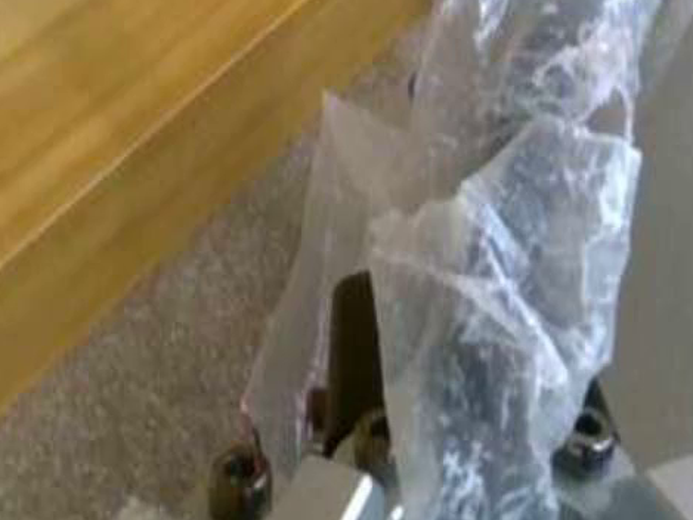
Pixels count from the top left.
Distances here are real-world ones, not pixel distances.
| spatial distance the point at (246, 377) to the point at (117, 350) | 0.06 m. |
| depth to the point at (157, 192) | 0.33 m. |
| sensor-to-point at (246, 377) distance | 0.36 m. |
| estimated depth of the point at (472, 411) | 0.10 m. |
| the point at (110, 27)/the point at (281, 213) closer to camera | The point at (110, 27). |
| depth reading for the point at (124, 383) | 0.35 m. |
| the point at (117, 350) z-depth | 0.36 m. |
